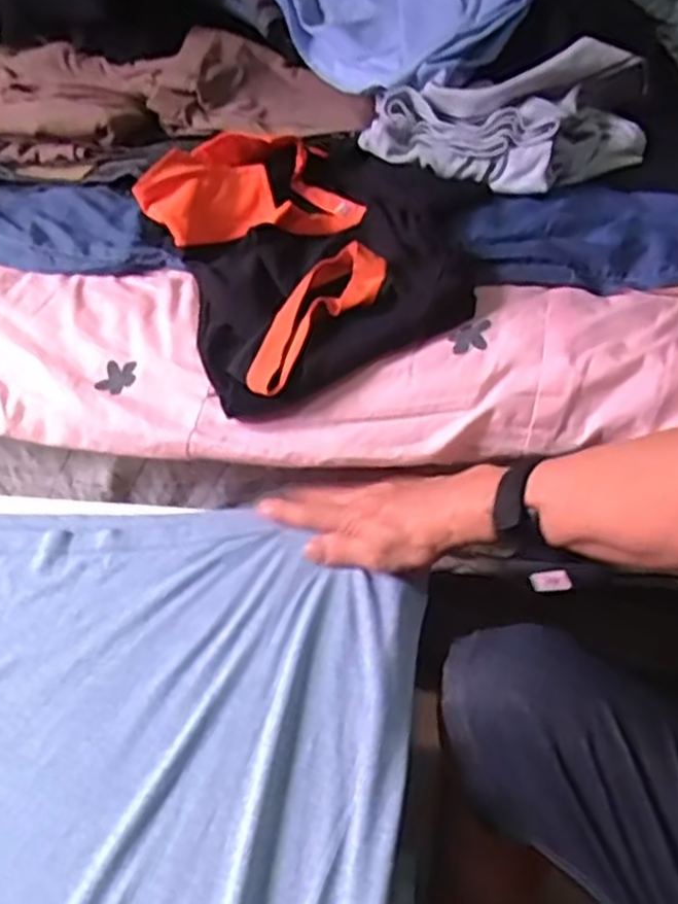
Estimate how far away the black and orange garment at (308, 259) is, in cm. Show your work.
Edges: (133, 194), (482, 194)
Physical span ≈ 30.1 cm
Span in the image = 482 - 133 = 349 px
Focal length ≈ 790 px
Distance = focal length * physical span / span in the image = 790 * 30.1 / 349 = 68.1 cm
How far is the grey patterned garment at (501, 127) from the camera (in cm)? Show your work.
Edges: (361, 148), (646, 72)
Physical span ≈ 27.3 cm
Span in the image = sqrt((646 - 361)^2 + (148 - 72)^2) = 295 px
Distance = focal length * physical span / span in the image = 790 * 27.3 / 295 = 73.1 cm
